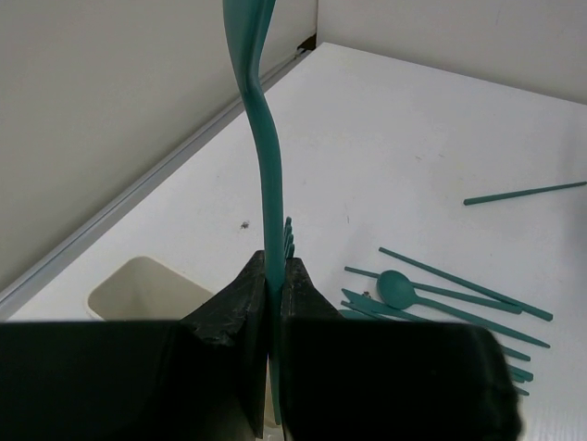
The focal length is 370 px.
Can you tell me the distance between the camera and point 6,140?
36.0cm

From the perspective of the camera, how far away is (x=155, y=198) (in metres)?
0.486

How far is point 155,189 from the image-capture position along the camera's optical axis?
49.8cm

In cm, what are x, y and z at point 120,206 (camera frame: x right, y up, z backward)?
(-23.2, 1.9, -48.7)

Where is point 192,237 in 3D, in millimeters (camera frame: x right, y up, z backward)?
(-123, -21, -442)

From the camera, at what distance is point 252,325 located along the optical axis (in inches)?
3.15

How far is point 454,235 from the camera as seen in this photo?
444mm

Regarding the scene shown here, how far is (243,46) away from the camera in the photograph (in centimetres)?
8.7

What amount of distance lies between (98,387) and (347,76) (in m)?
0.740

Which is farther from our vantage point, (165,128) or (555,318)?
(165,128)

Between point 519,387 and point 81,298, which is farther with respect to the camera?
point 81,298

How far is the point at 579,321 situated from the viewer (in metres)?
0.370

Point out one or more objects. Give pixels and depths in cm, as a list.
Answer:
- handle [266, 166]: 10.1 cm

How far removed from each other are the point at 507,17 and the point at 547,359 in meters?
0.567

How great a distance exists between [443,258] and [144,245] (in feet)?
1.160

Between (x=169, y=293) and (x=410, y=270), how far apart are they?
0.943 ft

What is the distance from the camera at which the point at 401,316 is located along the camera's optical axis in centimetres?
37.3

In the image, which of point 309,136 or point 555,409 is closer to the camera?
point 555,409
